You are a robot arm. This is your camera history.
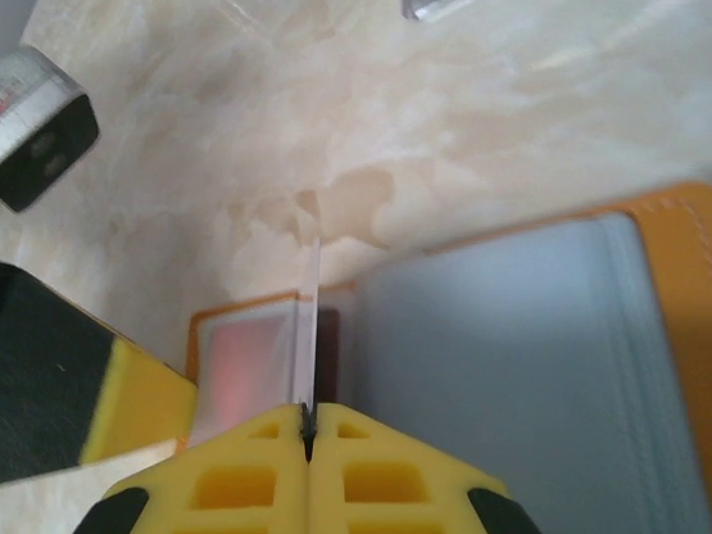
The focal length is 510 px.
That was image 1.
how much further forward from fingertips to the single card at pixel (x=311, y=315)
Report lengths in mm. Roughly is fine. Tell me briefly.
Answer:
Roughly 55 mm ahead of the tips.
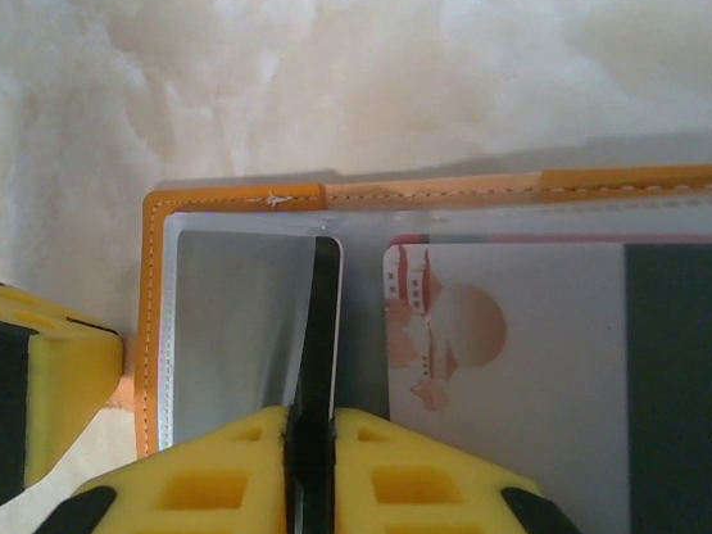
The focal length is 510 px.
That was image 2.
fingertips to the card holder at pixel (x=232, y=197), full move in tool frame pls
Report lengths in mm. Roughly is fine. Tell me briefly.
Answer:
Head 18 mm left, 30 mm up and 43 mm forward.
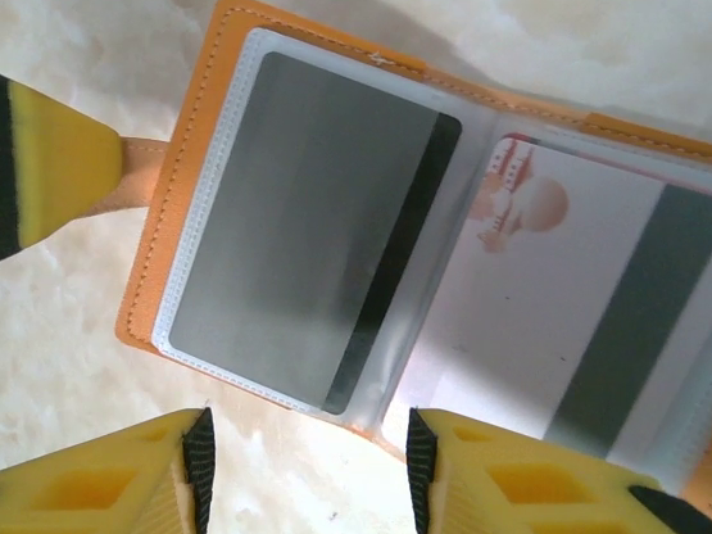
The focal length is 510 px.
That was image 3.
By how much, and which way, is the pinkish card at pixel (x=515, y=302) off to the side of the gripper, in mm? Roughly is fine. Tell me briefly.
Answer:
48 mm right.
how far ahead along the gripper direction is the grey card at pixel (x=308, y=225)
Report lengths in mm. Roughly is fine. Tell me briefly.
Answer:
I'd say 53 mm.
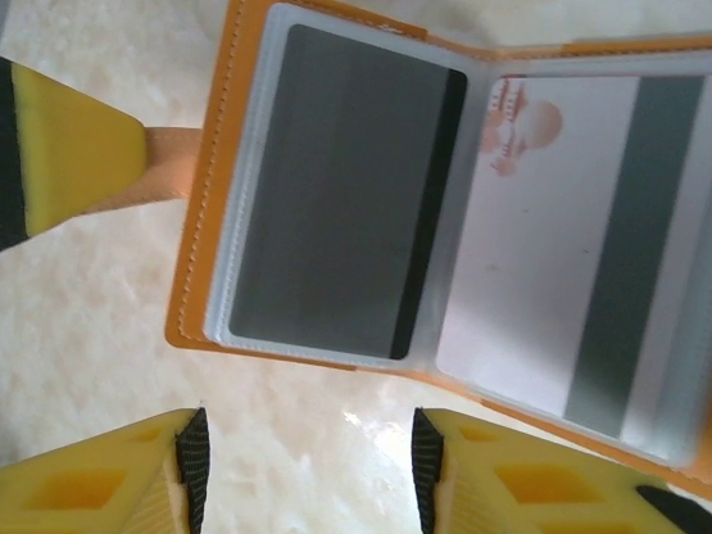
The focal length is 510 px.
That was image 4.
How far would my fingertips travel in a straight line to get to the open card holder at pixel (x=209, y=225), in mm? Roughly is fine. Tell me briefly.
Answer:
Close to 64 mm.
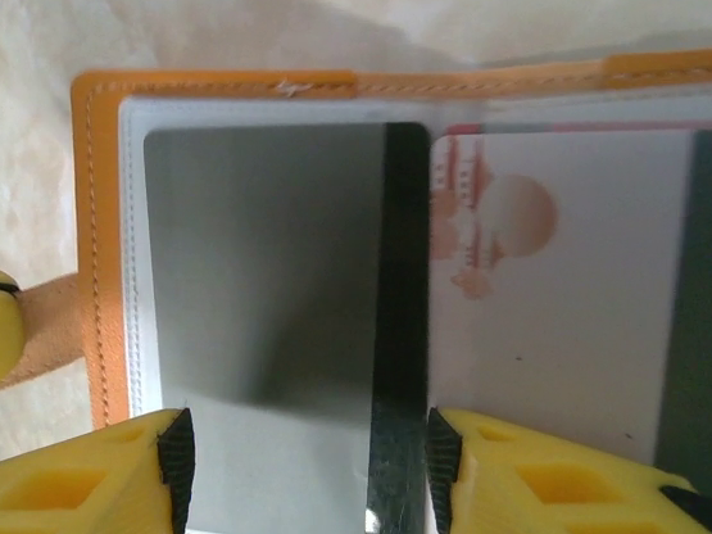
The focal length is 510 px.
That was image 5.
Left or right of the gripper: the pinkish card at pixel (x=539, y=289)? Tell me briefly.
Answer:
Confirmed: right.
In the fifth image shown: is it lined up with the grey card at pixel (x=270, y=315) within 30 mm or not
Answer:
yes
